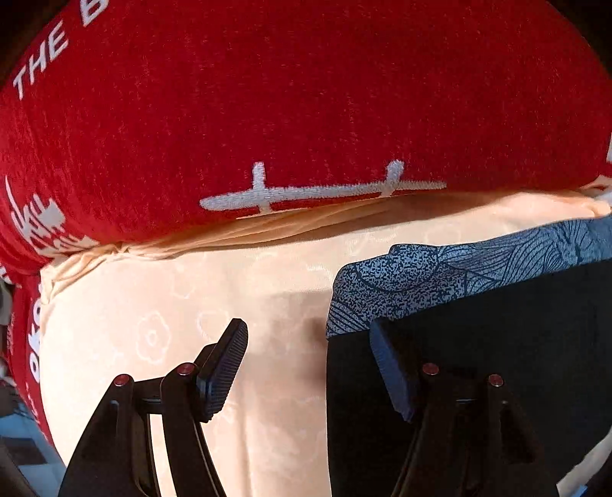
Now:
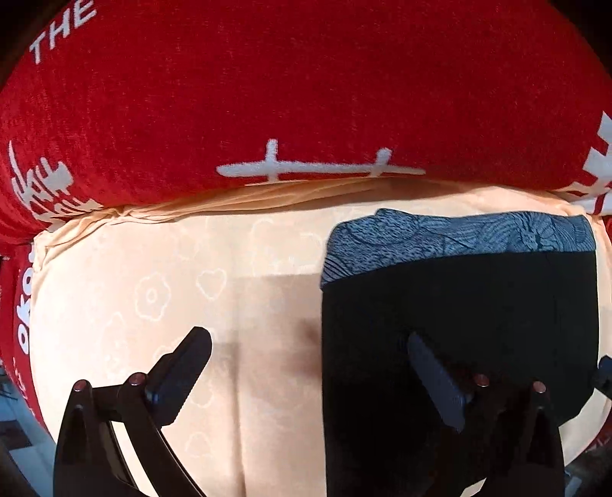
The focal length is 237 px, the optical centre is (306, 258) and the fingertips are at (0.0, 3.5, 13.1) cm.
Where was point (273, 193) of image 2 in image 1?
[272, 224]
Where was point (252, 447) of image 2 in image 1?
out of view
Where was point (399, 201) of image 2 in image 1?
[419, 221]
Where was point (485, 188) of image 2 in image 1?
[511, 196]
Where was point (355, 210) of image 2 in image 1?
[369, 236]
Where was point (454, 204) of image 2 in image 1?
[481, 219]
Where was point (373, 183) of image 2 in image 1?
[387, 203]
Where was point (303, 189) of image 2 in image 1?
[305, 218]
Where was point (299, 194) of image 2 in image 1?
[302, 224]
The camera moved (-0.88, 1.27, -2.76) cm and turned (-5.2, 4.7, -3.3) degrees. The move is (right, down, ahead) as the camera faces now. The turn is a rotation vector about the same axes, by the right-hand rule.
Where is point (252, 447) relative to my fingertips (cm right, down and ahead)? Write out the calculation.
Same point in image 1: out of view, so can't triangulate
Depth by eye ≈ 16.4 cm
Right of the camera ≈ -5.1 cm
Down from the camera ≈ 17.6 cm
From the fingertips = (right, down, depth) − fingertips = (-5.1, 17.6, 16.4) − (0.0, 3.5, 13.1) = (-5.1, 14.1, 3.3) cm
Between the fingers? no
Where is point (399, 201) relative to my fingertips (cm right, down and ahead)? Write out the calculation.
Same point in image 1: (419, 221)
Lens distortion: small
With the camera's turn undone = (419, 221) rotated by (5.2, -4.7, 3.3) degrees = (400, 206)
Disparity in y = 206 − 201 = 5 px, too small to triangulate
Depth by eye ≈ 20.9 cm
Right of the camera ≈ 8.8 cm
Down from the camera ≈ -5.4 cm
From the fingertips = (right, down, depth) − fingertips = (8.8, -5.4, 20.9) − (0.0, 3.5, 13.1) = (8.8, -8.9, 7.8) cm
Between the fingers? no
